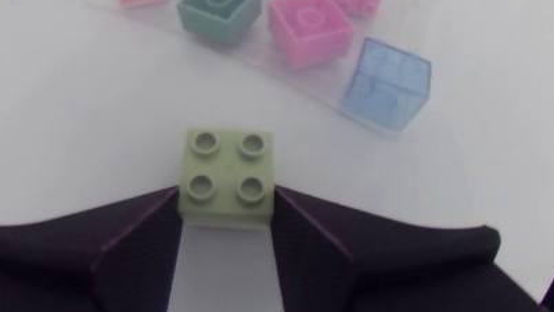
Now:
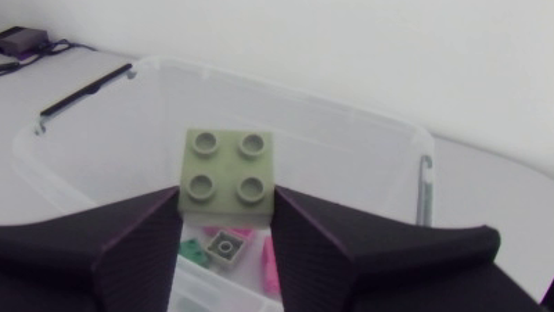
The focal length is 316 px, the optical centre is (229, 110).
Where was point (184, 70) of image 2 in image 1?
out of view
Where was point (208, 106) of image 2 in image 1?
out of view
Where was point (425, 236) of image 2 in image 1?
on the gripper
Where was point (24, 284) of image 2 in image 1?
on the gripper
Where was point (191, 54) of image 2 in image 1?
out of view
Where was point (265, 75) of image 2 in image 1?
out of view
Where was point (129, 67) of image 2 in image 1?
out of view
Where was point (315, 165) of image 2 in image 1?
out of view
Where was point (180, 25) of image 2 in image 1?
out of view
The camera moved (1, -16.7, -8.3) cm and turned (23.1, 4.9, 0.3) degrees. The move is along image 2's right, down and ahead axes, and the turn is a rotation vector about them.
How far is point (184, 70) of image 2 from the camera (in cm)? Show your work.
In image 1: out of view, so can't triangulate
Estimated depth: about 30.9 cm
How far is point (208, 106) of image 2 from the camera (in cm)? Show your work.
In image 1: out of view, so can't triangulate
Estimated depth: about 30.7 cm
